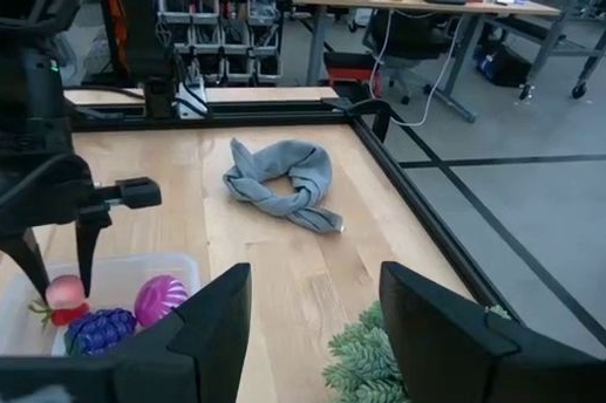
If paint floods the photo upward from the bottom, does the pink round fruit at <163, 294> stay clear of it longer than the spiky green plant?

yes

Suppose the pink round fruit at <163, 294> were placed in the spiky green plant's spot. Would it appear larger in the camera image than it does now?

yes

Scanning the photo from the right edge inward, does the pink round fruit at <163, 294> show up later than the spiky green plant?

yes

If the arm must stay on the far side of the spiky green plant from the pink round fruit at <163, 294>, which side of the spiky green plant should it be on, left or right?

right

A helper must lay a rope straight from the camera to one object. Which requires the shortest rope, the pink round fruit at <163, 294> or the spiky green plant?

the spiky green plant

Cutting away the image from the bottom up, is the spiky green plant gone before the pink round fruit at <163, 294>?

yes

